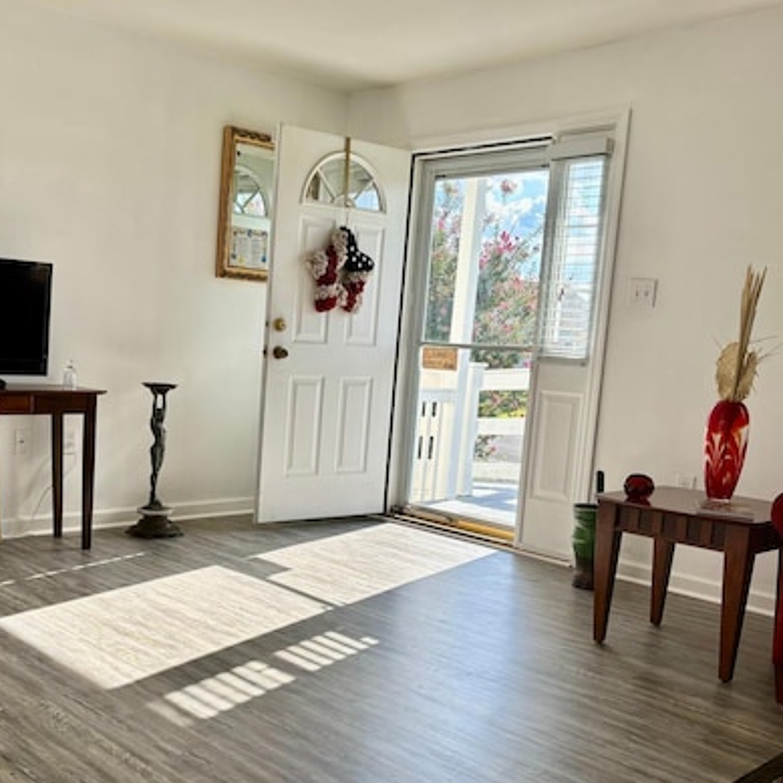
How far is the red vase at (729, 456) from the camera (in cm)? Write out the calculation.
Opposite edges: (730, 399), (720, 500)
Physical size ≈ 36.6 cm
Apparent size = √((730 - 720)² + (500 - 399)²) = 101 px
Focal length ≈ 980 px
Depth = focal length × physical size / apparent size = 980 × 36.6 / 101 = 355.1 cm
